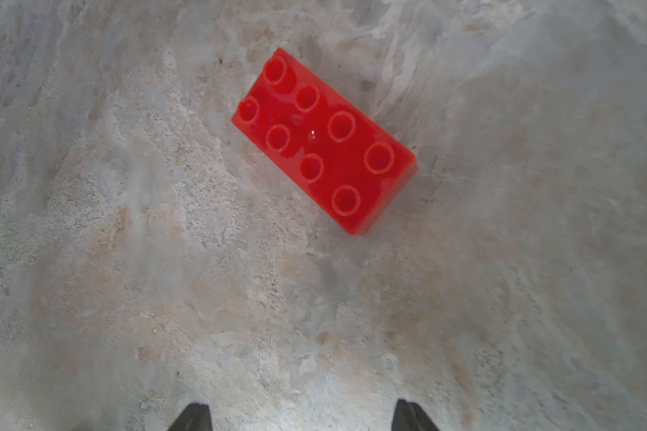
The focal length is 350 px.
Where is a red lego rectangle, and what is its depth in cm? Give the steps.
Pixel: (348, 163)
Edge pixels: (252, 87), (390, 201)
Apparent size = sqrt((390 - 252)^2 + (201 - 87)^2) = 179 px
Real size: about 6.5 cm
Distance from the camera = focal length * real size / apparent size = 350 * 6.5 / 179 = 12.7 cm
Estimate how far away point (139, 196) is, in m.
0.18
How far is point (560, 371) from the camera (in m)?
0.11
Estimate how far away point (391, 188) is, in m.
0.12
